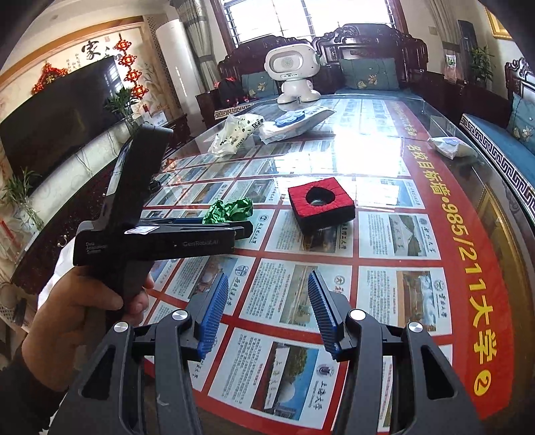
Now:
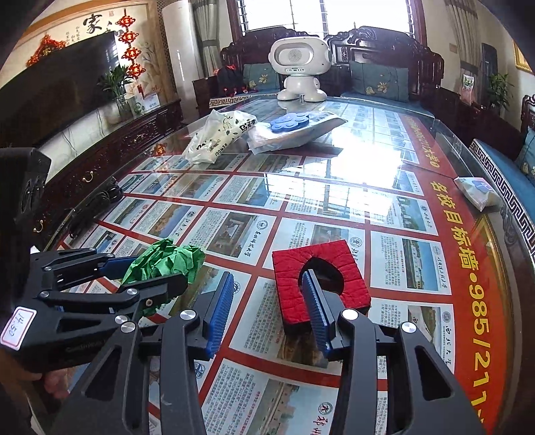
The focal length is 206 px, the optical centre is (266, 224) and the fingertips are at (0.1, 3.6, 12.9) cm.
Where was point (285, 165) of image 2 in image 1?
[290, 148]
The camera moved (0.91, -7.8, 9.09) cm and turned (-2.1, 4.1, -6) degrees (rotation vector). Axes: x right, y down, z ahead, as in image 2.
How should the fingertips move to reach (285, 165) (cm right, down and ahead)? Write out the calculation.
Match in image 1: (290, 148)
Lens distortion: too large to triangulate
Estimated depth ≈ 33.5 cm
Right of the camera ≈ 3.2 cm
Down from the camera ≈ -10.0 cm
From the fingertips = (right, down, depth) - fingertips = (3.2, -10.0, 33.5) - (0.1, 3.6, 12.9) = (3.1, -13.6, 20.6) cm
Is that point where the fingertips would close? no
